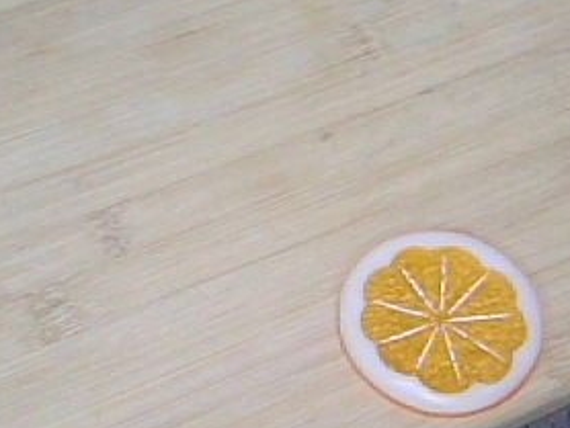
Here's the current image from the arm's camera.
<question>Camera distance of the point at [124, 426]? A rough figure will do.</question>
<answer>0.28 metres</answer>
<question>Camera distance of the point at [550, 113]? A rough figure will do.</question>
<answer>0.33 metres</answer>
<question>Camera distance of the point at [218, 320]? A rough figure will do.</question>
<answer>0.30 metres</answer>
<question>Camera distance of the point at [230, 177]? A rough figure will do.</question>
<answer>0.32 metres</answer>
